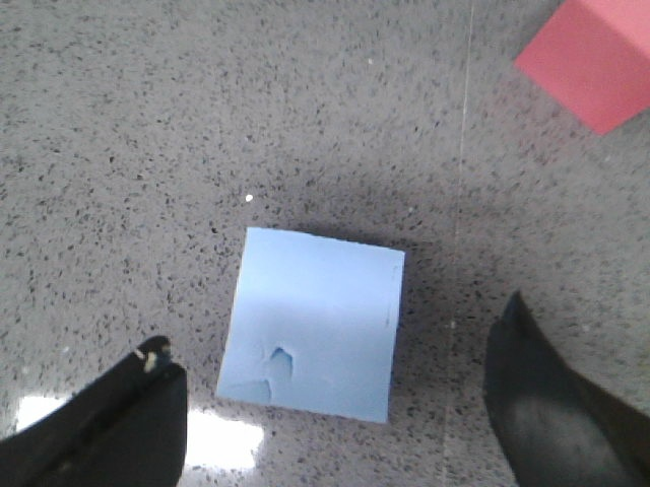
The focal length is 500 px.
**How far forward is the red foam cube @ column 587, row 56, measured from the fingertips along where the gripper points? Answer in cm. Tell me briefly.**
I'd say 15.2 cm.

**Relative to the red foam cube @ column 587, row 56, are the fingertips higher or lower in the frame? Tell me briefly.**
The fingertips are lower in the frame.

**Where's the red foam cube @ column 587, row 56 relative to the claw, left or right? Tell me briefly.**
I'm going with right.

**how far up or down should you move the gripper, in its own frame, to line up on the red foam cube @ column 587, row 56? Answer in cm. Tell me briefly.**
You need 6.5 cm up.

